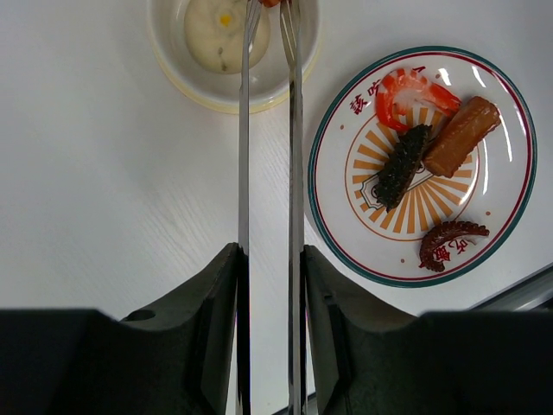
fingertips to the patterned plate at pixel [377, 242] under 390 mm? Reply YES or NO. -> YES
